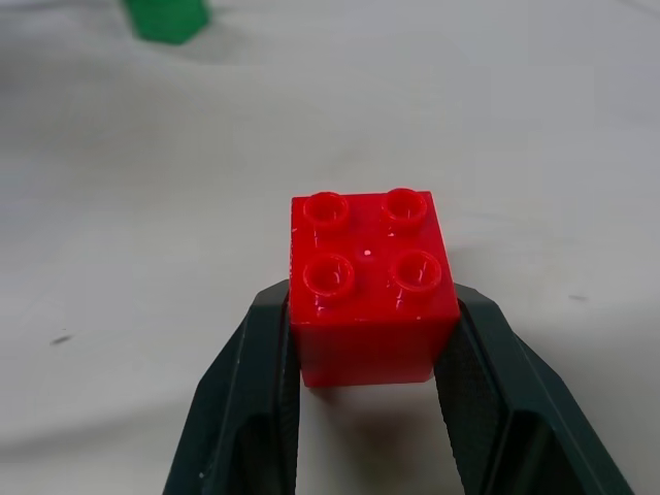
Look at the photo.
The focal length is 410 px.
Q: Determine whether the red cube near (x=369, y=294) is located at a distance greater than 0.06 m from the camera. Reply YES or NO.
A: YES
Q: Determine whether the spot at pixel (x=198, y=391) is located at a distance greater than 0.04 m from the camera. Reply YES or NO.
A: YES
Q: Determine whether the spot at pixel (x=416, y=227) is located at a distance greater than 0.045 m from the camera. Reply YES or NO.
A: YES
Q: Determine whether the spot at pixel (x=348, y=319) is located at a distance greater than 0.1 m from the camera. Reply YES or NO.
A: NO
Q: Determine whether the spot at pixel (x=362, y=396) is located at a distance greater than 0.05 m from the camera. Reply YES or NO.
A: YES
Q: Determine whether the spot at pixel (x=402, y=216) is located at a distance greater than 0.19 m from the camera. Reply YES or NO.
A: NO
